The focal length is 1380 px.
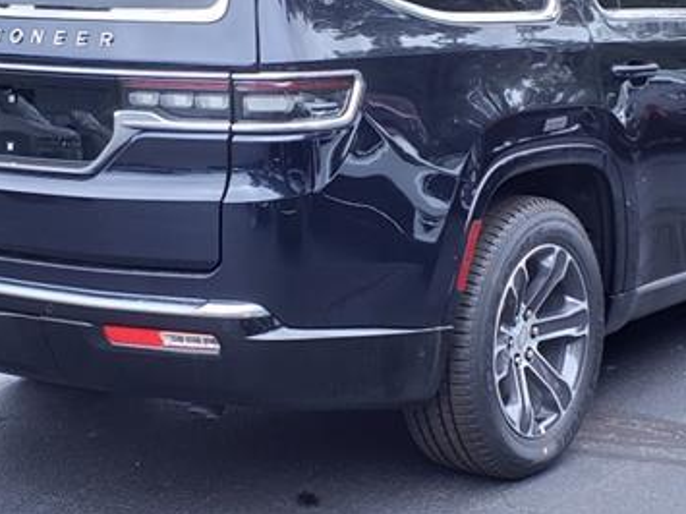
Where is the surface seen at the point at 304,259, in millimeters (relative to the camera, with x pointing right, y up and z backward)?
(-98, -7, -3494)

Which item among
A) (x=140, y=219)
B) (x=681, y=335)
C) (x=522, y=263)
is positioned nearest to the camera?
(x=140, y=219)

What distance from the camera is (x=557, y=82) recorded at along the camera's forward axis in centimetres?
418

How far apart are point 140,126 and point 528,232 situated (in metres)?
1.27

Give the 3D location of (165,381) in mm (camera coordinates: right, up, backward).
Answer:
(-460, -322, -3590)

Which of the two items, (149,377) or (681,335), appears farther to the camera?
(681,335)

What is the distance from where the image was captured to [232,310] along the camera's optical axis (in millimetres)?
3460

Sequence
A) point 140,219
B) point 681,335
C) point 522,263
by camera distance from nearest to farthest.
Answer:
1. point 140,219
2. point 522,263
3. point 681,335

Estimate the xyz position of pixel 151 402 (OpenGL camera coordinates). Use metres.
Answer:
(-0.70, -0.53, -5.09)

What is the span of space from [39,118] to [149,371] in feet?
2.41

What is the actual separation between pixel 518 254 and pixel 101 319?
1.27m

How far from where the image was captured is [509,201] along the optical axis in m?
4.19

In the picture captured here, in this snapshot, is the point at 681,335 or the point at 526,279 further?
the point at 681,335

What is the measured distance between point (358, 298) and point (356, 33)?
0.70 metres

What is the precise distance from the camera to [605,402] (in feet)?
16.6

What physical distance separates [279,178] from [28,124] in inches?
29.5

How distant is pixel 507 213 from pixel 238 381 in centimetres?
105

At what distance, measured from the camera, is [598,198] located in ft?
14.9

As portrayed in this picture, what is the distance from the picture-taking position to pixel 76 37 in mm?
3548

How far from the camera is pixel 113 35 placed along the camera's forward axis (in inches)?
138

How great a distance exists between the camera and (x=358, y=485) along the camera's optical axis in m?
4.30

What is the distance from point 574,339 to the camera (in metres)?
4.45

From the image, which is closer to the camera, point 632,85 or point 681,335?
point 632,85
